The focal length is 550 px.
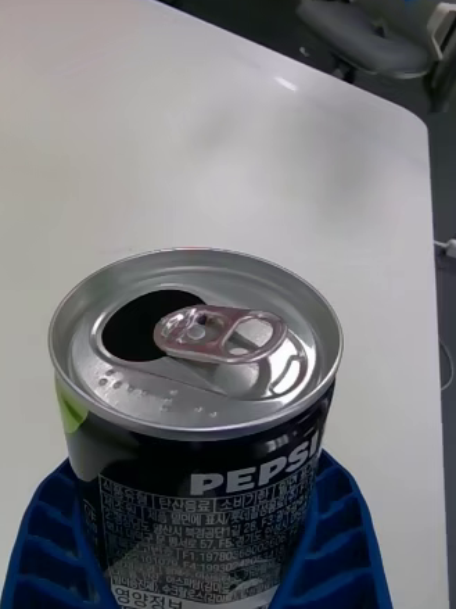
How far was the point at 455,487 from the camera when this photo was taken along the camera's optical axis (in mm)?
1375

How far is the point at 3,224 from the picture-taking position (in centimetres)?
35.4

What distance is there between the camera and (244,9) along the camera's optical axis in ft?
10.093

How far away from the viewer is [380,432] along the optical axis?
1.119ft

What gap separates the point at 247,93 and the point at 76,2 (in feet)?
0.771

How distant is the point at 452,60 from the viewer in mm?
2178

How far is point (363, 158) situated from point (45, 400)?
434 millimetres

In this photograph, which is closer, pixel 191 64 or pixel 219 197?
pixel 219 197

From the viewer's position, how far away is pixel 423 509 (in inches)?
12.32

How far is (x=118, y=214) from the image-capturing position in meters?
0.397

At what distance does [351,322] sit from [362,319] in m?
0.012

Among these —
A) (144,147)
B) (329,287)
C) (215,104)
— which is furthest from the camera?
(215,104)

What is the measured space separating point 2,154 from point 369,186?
13.50 inches

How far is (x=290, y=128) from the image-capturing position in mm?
575

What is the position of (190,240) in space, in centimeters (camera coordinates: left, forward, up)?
(2.8, 40.4, 4.8)

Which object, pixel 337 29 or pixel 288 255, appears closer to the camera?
pixel 288 255

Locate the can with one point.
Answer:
[198,443]

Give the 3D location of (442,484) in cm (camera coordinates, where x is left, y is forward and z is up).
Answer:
(-12.7, 33.0, -10.7)
